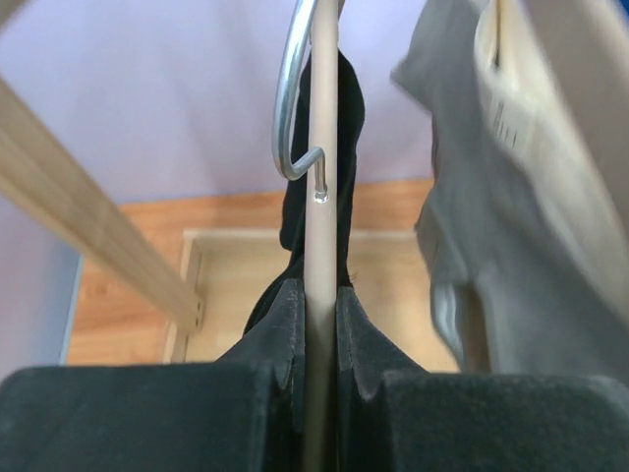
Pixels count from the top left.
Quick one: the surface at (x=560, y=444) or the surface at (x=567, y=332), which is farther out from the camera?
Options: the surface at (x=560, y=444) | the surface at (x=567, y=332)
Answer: the surface at (x=567, y=332)
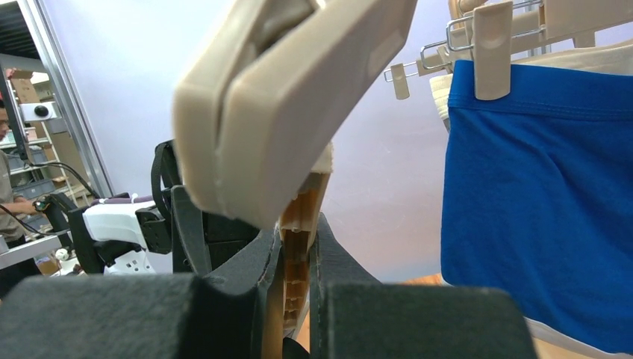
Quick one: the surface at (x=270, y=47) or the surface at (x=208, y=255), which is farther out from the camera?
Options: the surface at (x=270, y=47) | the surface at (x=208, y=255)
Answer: the surface at (x=208, y=255)
